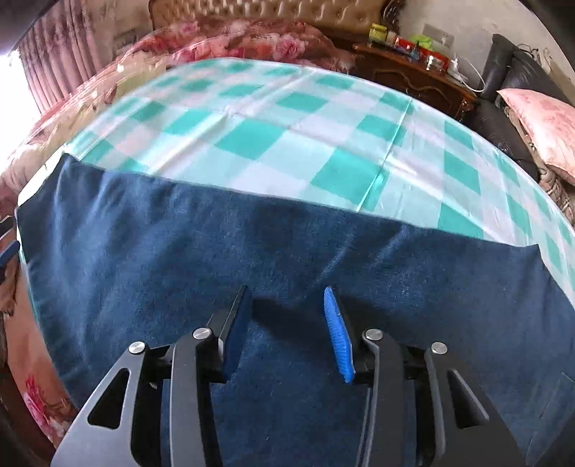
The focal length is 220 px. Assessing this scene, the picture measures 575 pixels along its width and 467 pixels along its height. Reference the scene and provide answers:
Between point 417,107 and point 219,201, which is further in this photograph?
point 417,107

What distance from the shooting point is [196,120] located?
0.791 feet

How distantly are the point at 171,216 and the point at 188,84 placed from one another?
352mm

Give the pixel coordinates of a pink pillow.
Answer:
(542, 122)

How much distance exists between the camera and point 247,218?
146mm

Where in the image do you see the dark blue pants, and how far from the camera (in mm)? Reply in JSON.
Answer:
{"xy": [288, 252], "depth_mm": 135}

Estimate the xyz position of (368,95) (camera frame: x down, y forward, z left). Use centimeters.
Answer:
(-22.9, 28.3, -12.8)

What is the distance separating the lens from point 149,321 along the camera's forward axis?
111 millimetres

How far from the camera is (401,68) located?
0.608m

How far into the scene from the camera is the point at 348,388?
3.72 inches

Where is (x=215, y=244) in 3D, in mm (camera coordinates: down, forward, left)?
(4, 139, 48)

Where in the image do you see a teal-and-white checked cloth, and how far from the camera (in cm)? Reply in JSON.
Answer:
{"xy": [305, 119], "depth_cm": 23.3}

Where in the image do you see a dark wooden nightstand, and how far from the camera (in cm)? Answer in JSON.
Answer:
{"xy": [413, 77], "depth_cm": 61.3}

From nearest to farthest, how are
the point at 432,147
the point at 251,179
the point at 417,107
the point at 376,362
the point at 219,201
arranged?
the point at 376,362
the point at 219,201
the point at 251,179
the point at 432,147
the point at 417,107

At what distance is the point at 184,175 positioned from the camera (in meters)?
0.186

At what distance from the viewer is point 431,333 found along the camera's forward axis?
10.6 cm

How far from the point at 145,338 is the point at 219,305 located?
0.056 meters

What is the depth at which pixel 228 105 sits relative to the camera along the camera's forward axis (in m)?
0.259

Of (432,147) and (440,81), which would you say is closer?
(432,147)

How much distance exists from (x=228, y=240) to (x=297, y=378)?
0.309ft

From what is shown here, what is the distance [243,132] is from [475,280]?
10.18 inches
